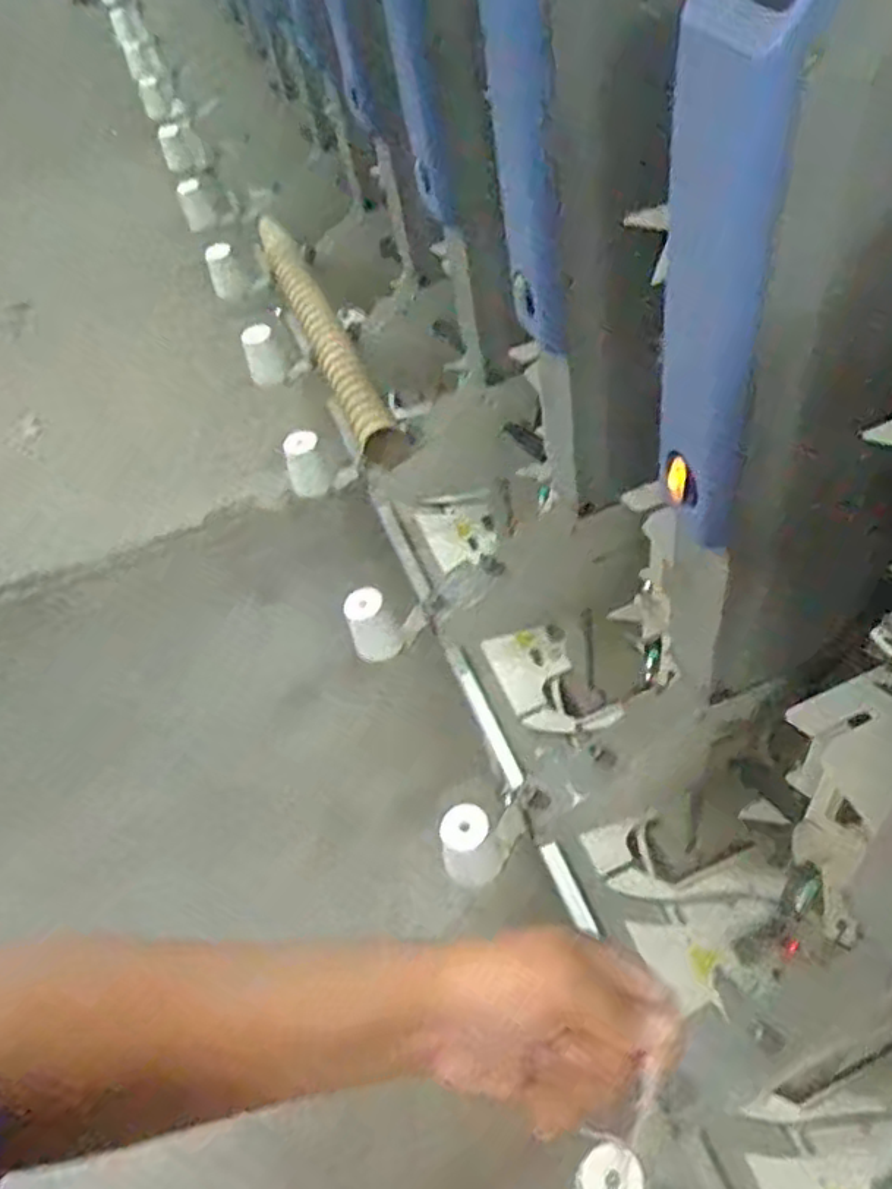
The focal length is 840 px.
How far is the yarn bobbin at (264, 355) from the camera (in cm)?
142.7
